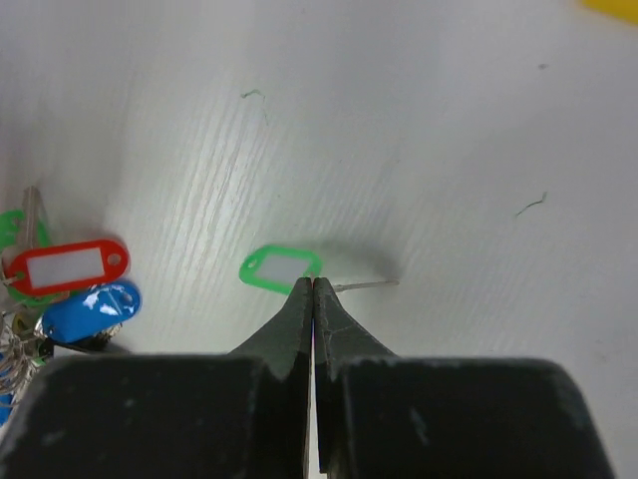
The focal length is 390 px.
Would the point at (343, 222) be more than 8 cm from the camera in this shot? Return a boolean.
True

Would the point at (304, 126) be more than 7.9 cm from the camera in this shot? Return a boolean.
True

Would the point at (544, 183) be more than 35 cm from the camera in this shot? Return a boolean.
False

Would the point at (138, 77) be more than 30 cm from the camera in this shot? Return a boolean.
False

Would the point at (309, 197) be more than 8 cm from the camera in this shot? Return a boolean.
True

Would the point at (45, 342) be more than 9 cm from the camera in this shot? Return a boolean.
True

